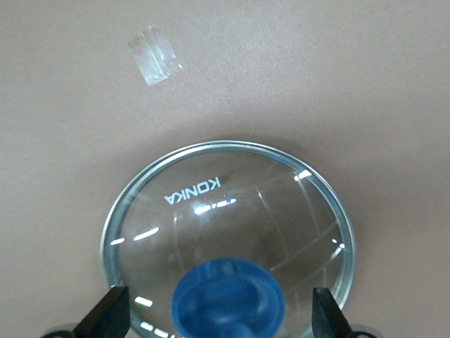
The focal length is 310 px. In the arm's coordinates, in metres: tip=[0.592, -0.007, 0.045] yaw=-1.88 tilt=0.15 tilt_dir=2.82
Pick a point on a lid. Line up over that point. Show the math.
Lid: at (223, 213)
Going straight down, the gripper lands at: (224, 275)
Offset right in the image ≈ -0.002 m
Offset up in the image ≈ 0.025 m
Image right, in the arm's axes = (cos(yaw), sin(yaw)) = (cos(-1.88), sin(-1.88)) = (-0.304, -0.953)
Image up, in the arm's axes = (-sin(yaw), cos(yaw)) = (0.953, -0.304)
Move = offset right · image right + offset up · image up = -0.002 · (-0.304, -0.953) + 0.025 · (0.953, -0.304) = (0.024, -0.006) m
New position = tip + move = (0.592, -0.007) + (0.024, -0.006) = (0.616, -0.013) m
Length of the move = √(0.024² + (-0.006)²) = 0.025 m
Lined up before the move (within 0.02 m)? 0.025 ≥ 0.02, so no
